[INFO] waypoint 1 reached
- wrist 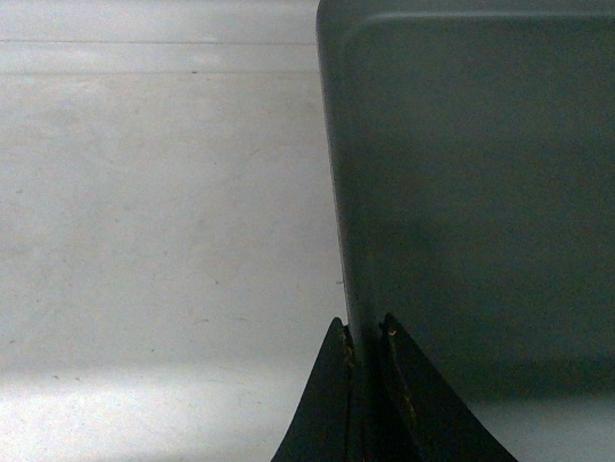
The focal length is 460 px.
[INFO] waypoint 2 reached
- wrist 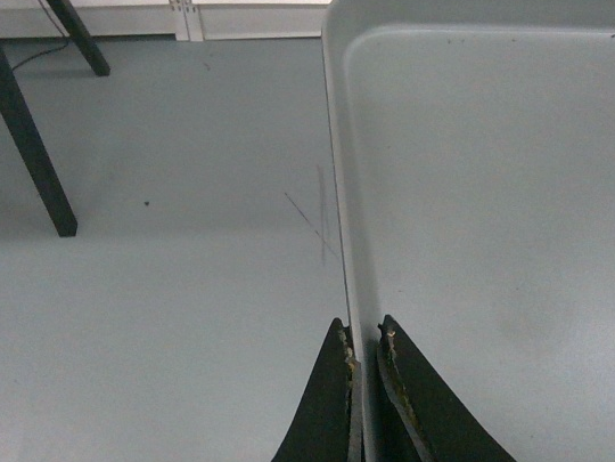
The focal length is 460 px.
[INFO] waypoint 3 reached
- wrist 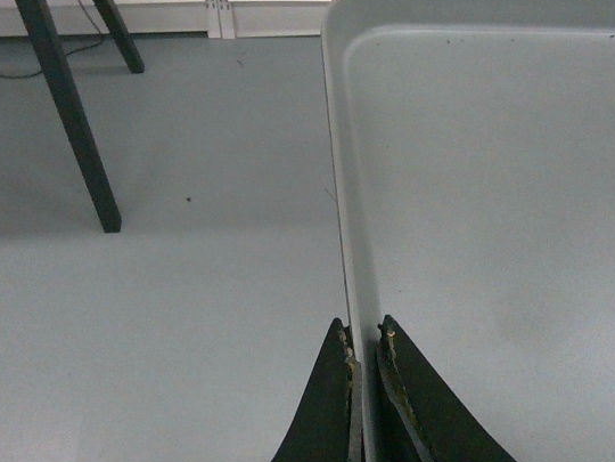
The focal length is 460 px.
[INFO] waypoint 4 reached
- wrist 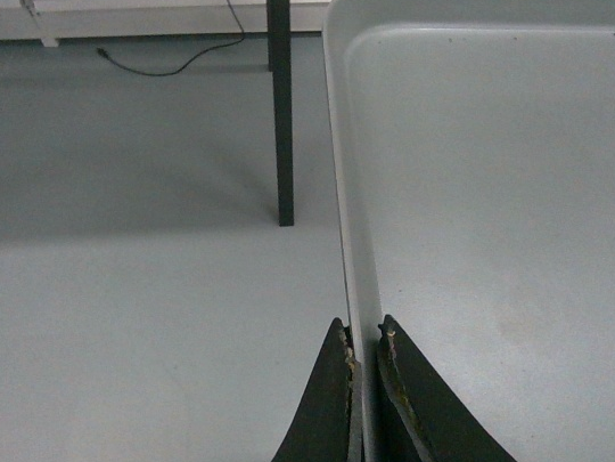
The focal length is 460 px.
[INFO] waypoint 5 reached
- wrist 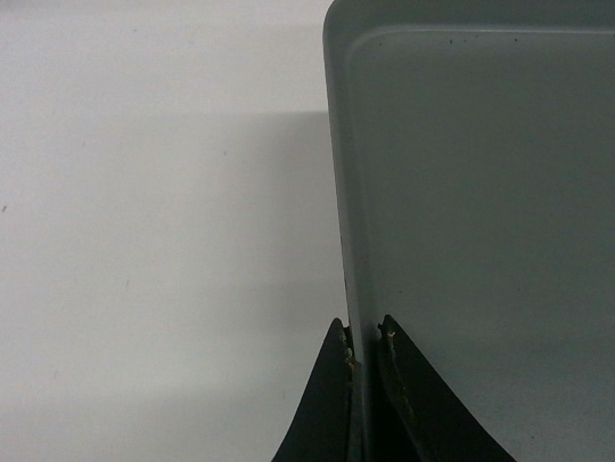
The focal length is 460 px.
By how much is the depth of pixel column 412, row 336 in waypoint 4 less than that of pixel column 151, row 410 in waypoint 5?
40mm
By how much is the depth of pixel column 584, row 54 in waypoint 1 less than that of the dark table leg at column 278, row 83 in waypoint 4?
716mm
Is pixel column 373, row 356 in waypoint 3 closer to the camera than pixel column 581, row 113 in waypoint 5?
yes
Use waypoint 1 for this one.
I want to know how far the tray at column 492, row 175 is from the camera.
132mm
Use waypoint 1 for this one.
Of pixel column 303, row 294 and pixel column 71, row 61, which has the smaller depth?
pixel column 303, row 294
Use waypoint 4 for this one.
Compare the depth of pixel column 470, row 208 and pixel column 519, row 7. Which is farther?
pixel column 519, row 7
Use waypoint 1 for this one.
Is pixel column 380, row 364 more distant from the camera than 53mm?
yes
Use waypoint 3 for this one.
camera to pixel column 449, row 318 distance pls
106mm
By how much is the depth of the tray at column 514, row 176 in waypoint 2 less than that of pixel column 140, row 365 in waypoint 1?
58mm
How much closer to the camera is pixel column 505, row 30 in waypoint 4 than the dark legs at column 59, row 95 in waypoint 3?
699mm
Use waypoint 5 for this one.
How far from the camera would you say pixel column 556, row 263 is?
116mm
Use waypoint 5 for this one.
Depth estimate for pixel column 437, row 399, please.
73mm
